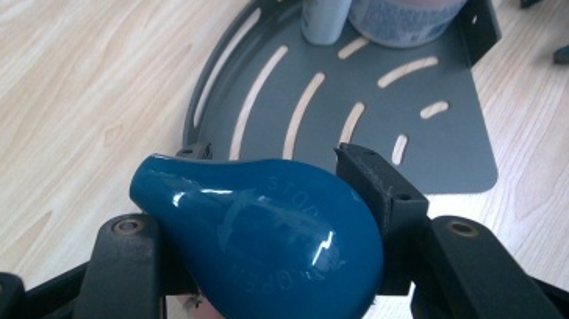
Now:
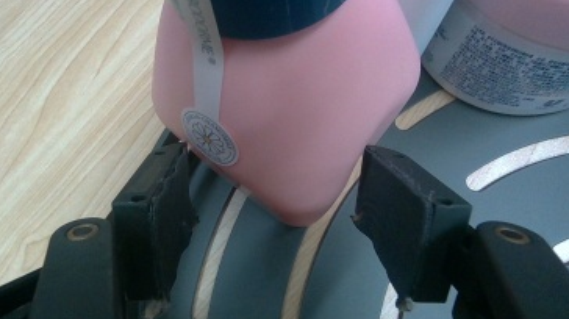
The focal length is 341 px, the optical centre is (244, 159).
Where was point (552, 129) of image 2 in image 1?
[418, 55]
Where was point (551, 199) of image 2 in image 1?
[417, 89]
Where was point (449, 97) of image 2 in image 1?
[366, 40]
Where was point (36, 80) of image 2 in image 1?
[99, 31]
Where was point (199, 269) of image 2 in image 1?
[225, 136]
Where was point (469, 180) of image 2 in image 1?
[379, 83]
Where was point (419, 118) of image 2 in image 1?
[350, 50]
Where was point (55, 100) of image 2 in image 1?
[116, 43]
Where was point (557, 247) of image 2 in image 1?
[420, 112]
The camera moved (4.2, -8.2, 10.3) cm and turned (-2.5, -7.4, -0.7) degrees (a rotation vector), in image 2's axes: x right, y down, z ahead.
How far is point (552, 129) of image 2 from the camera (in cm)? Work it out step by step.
Match in image 1: (418, 55)
Lens distortion: small
With the camera's turn undone = (418, 55) rotated by (2.5, 7.4, 0.7) degrees = (483, 32)
Shift in y = 32 - 129 = -97 px
Pixels from centre = 32 - 159 = -127 px
Depth = (focal length * move down - pixels from centre * move ahead) / shift = (341 * (-8.2) - (-127) * 10.3) / (-97) = (-2796.2 - (-1308.1)) / (-97) = -1488.1 / (-97) = 15.3 cm
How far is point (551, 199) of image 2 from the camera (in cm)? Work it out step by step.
Match in image 1: (417, 89)
Lens distortion: small
With the camera's turn undone = (417, 89) rotated by (2.5, 7.4, 0.7) degrees = (480, 70)
Shift in y = 70 - 199 = -129 px
Pixels from centre = 70 - 159 = -89 px
Depth = (focal length * move down - pixels from centre * move ahead) / shift = (341 * (-8.2) - (-89) * 10.3) / (-129) = (-2796.2 - (-916.7)) / (-129) = -1879.5 / (-129) = 14.6 cm
